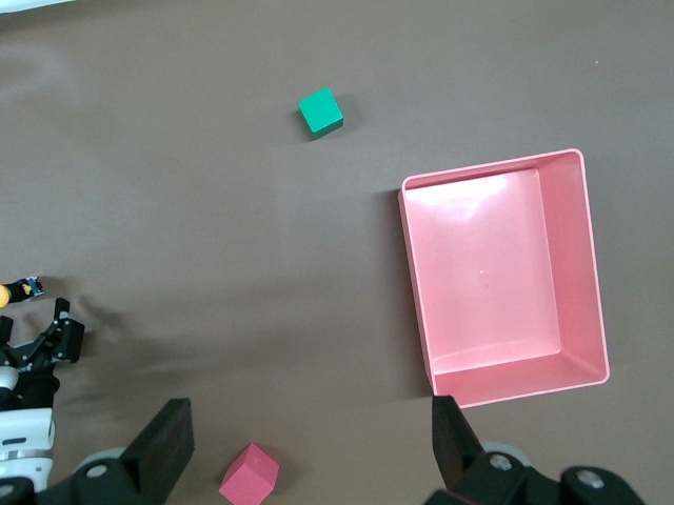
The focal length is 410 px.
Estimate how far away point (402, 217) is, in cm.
61.4
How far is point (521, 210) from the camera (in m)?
0.62
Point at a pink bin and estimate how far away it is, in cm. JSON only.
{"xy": [499, 231], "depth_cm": 62.8}
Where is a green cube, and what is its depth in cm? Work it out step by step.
Location: (321, 113)
Edges: (312, 95), (330, 130)
Span in pixels = sqrt((330 - 312)**2 + (130 - 95)**2) = 39 px
True span ~ 5.4 cm
Distance from the camera = focal length * true span / span in pixels = 410 * 5.4 / 39 = 56.8 cm
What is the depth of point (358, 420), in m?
0.66
